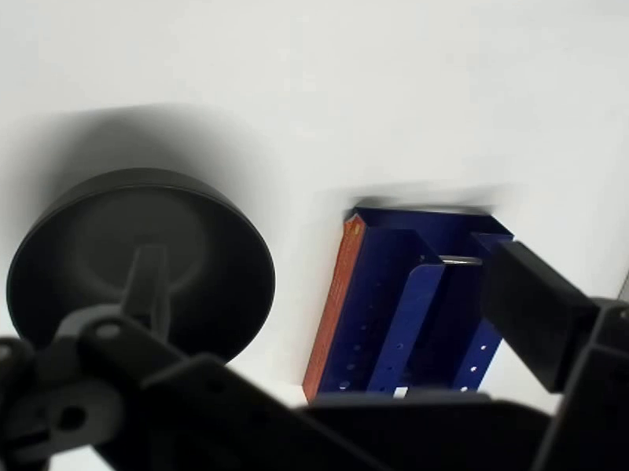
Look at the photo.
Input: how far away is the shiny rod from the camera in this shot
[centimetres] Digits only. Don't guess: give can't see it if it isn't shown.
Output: 40.6
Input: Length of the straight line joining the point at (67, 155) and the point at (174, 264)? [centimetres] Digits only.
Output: 10.6
